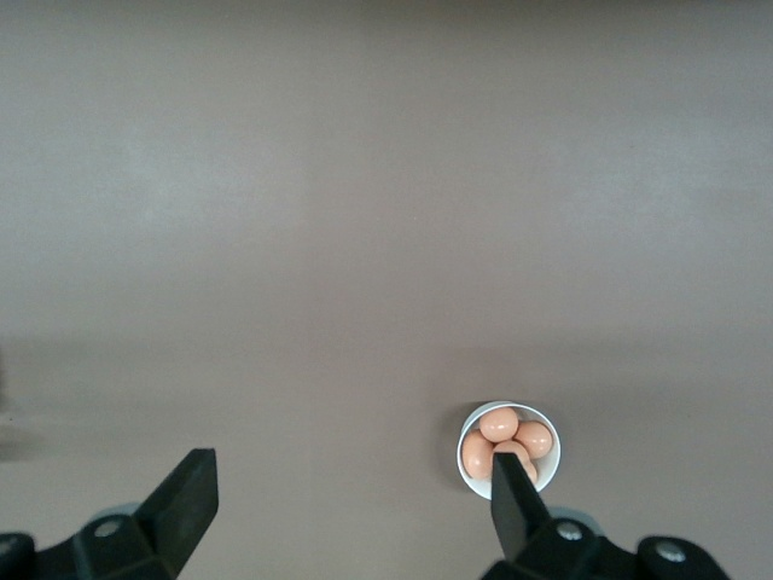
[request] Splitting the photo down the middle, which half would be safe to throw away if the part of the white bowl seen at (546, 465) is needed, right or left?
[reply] left
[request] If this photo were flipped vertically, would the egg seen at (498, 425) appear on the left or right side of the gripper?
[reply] right
